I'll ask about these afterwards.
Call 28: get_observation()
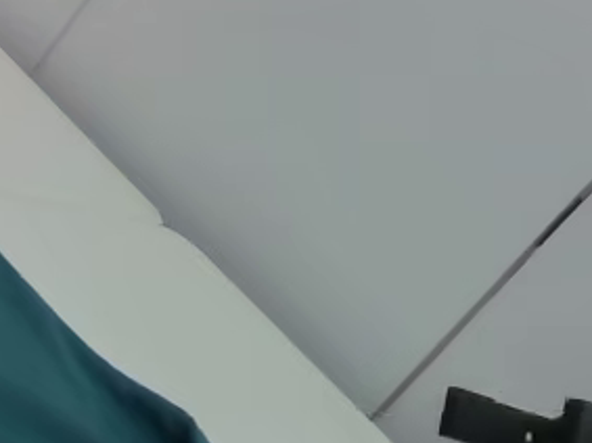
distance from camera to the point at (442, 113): 36 inches
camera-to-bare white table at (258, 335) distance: 33 inches
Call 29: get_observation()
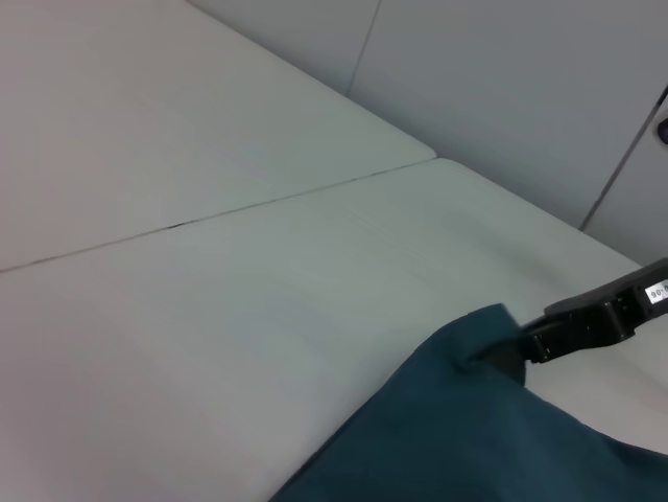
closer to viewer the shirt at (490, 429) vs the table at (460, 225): the shirt
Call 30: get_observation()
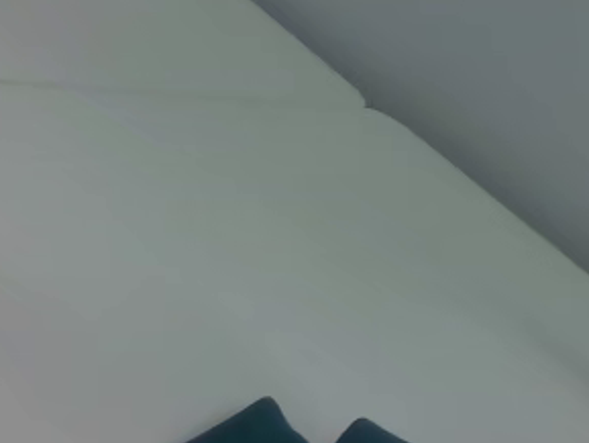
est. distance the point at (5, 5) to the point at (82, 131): 5 inches
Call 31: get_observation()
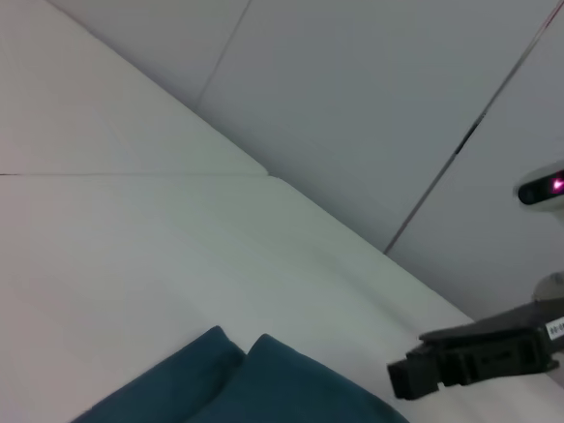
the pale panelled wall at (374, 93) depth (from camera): 33 inches
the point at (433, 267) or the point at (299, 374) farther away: the point at (433, 267)
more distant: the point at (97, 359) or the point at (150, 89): the point at (150, 89)
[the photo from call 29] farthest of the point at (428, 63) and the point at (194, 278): the point at (428, 63)
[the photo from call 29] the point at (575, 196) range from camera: 31 inches
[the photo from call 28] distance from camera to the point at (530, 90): 35 inches
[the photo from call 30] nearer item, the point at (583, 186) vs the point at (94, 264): the point at (94, 264)
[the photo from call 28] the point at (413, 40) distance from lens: 36 inches
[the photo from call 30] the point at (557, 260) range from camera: 31 inches
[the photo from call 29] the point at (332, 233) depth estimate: 22 inches
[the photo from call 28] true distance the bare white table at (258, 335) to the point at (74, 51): 12 inches
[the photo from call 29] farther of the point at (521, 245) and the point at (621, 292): the point at (521, 245)
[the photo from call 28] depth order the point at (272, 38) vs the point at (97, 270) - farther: the point at (272, 38)
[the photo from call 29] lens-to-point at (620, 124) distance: 30 inches
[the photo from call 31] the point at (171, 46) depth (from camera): 38 inches
